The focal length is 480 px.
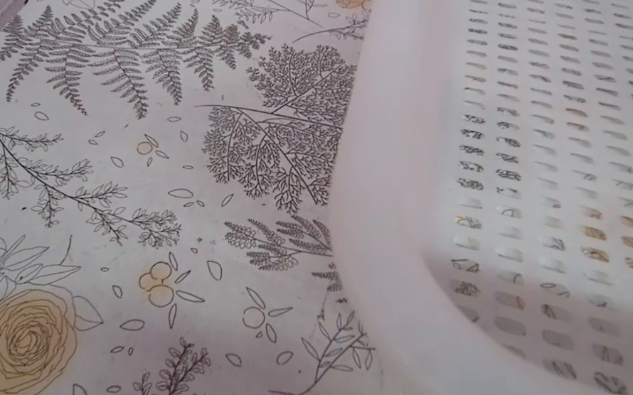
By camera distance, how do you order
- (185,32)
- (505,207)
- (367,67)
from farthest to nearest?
1. (185,32)
2. (505,207)
3. (367,67)

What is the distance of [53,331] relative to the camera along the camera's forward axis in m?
0.168

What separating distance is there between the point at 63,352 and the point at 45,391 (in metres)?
0.013

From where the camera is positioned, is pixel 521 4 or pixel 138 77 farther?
pixel 521 4

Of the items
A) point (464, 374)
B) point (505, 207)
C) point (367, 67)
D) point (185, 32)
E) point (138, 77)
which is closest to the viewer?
point (464, 374)

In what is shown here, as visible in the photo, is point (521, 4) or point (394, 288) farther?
point (521, 4)

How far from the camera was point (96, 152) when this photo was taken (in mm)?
212

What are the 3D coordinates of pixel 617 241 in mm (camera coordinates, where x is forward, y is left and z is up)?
(205, -116, -15)

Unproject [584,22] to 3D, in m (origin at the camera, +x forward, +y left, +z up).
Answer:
(0.284, -0.149, 0.094)

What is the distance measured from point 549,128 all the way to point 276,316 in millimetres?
153

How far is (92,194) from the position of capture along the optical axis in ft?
0.656

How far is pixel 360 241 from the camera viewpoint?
7.7cm

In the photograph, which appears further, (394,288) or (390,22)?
(390,22)

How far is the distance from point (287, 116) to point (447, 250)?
3.70 inches

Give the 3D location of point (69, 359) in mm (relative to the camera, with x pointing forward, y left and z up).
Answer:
(164, 88, -53)

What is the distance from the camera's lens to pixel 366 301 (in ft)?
0.237

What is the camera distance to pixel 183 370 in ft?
0.546

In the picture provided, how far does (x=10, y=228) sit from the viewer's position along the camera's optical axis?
0.188 meters

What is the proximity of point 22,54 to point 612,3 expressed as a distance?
1.125ft

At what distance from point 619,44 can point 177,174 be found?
0.804 feet

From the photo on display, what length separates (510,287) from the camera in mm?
189

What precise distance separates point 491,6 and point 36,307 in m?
0.276

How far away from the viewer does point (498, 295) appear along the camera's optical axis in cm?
18.8
